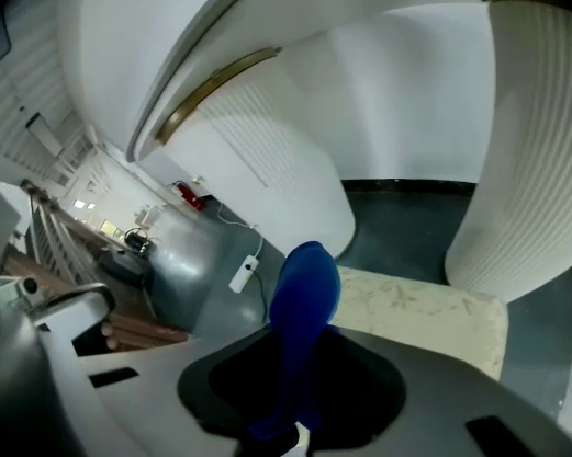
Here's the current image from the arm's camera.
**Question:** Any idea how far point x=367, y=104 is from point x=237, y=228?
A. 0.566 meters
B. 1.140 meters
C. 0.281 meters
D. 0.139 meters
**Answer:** B

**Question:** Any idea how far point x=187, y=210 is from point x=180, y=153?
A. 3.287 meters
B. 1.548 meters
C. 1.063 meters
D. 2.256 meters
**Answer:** D

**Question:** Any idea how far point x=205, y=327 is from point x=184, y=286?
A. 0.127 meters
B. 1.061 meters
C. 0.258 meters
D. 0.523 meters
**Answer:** D

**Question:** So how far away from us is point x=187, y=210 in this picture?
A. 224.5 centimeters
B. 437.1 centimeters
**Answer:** A

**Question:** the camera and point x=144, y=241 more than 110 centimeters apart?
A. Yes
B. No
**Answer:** A

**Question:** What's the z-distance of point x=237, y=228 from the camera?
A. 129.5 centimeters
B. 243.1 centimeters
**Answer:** A

